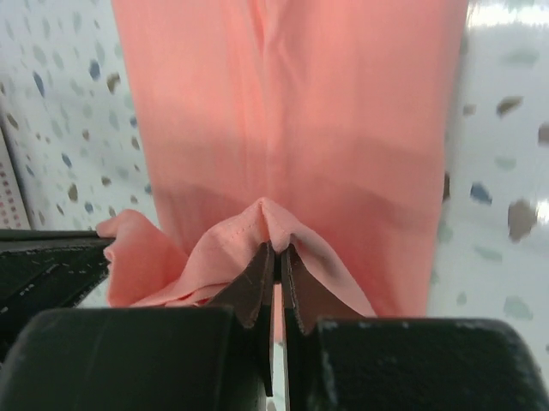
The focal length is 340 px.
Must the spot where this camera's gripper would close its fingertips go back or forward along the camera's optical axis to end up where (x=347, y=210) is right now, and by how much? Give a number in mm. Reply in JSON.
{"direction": "forward", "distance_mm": 42}

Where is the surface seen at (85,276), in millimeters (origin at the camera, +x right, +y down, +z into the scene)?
(-109, 37, 185)

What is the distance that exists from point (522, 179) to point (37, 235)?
0.24m

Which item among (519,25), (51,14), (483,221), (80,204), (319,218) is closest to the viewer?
(519,25)

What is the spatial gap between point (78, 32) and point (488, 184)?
1.002 ft

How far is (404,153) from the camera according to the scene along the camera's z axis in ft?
0.55

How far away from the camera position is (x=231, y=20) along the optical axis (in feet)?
0.62

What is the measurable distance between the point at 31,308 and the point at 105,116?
0.17m

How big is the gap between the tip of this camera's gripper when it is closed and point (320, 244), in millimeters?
19

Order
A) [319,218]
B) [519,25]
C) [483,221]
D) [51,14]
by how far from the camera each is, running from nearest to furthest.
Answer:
1. [519,25]
2. [483,221]
3. [319,218]
4. [51,14]

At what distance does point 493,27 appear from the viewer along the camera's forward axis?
0.456ft

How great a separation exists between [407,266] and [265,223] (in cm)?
8.9

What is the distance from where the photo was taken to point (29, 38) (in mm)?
294

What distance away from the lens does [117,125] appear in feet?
0.91

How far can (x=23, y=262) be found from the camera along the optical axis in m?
0.17

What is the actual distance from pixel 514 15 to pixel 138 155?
0.850 ft

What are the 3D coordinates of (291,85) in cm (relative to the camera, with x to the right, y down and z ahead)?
(0.5, -6.8, 18.1)

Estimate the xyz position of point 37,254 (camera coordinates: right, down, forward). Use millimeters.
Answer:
(-124, 22, 169)

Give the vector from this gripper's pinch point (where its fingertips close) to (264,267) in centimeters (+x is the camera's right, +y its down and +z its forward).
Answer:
(-0.4, 0.1, -3.9)

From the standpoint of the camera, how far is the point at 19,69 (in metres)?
0.32

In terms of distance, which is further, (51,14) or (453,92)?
(51,14)

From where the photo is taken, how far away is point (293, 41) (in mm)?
172

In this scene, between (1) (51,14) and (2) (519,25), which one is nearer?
(2) (519,25)

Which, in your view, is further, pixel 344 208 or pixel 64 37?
pixel 64 37

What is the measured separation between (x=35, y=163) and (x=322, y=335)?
17.30 inches

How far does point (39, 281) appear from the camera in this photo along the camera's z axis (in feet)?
0.57

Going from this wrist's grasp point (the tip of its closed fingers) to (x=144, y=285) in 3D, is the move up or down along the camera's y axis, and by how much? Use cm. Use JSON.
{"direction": "down", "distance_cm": 2.3}
